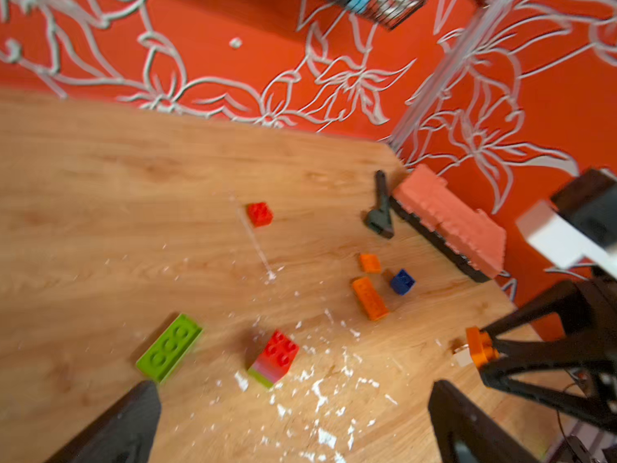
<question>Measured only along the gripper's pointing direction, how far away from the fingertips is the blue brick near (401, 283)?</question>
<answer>Around 13.0 inches.</answer>
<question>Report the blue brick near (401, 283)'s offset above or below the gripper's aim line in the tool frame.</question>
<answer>Down 7.6 inches.</answer>
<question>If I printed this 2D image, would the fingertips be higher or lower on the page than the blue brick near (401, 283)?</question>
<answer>Lower.</answer>
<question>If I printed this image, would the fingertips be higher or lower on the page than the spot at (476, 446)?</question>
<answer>Higher.</answer>
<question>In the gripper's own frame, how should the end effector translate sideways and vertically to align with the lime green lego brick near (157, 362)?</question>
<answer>Left 5.4 inches, then down 5.8 inches.</answer>
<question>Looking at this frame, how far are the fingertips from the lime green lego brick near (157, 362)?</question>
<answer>Around 9.5 inches.</answer>
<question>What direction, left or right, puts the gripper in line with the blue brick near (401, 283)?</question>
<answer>Right.</answer>
